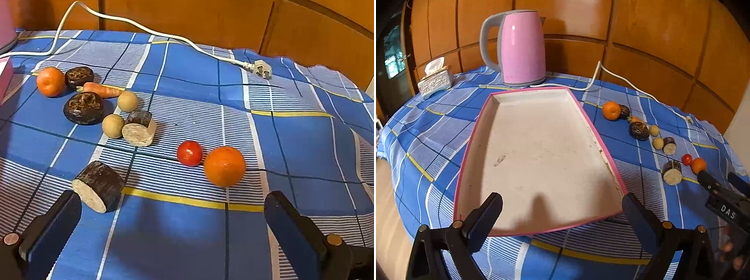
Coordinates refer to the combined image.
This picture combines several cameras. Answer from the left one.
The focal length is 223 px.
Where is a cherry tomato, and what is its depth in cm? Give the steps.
Location: (189, 153)
Endpoints: (176, 153), (202, 153)
Span in pixels = 202 - 176 = 26 px
Physical span ≈ 2.6 cm
Distance = focal length * physical span / span in pixels = 223 * 2.6 / 26 = 22.3 cm
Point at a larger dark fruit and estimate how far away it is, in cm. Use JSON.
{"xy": [84, 109], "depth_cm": 23.5}
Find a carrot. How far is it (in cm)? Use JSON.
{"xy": [102, 89], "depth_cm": 27.8}
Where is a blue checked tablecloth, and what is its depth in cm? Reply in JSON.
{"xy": [177, 253], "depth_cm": 15.0}
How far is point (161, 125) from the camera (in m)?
0.262
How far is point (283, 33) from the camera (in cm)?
43.9
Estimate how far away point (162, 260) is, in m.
0.144
